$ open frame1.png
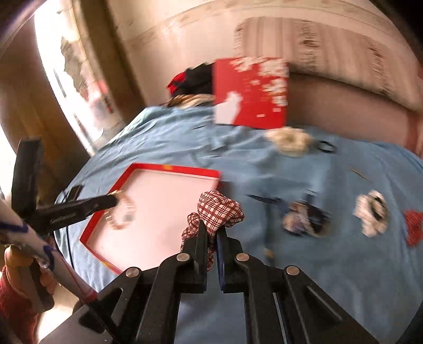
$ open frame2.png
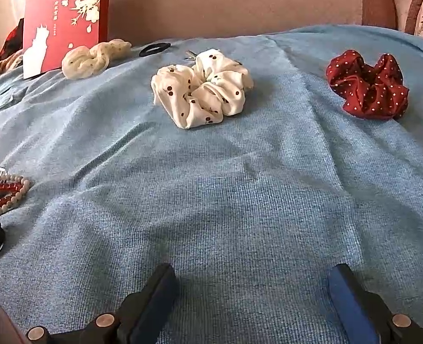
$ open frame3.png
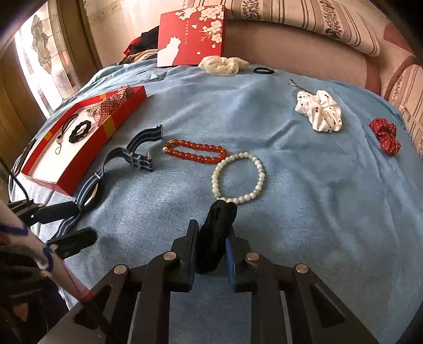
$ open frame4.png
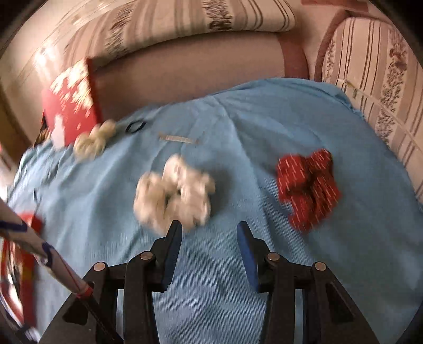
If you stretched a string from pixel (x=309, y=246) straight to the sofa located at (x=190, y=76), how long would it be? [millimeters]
443
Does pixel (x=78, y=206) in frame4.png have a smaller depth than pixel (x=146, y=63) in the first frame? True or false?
True
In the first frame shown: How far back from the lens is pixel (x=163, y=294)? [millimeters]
48
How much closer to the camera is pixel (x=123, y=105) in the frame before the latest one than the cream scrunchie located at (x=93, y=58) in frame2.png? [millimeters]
145
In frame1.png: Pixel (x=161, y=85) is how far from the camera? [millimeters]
950
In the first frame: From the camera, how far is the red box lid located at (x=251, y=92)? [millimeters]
424
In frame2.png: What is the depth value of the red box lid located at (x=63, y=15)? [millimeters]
413
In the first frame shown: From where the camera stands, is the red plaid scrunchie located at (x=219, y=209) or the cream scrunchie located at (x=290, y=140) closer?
red plaid scrunchie
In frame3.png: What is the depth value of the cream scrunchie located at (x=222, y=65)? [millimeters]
328
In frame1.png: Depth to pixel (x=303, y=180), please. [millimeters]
295
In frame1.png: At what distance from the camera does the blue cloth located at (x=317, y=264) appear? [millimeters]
185
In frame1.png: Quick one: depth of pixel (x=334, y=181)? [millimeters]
269
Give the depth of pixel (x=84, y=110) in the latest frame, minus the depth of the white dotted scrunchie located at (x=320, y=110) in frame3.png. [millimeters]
129
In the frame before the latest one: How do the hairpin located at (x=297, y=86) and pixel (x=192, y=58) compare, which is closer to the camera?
hairpin located at (x=297, y=86)
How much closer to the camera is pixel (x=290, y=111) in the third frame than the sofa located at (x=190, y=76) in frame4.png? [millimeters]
144
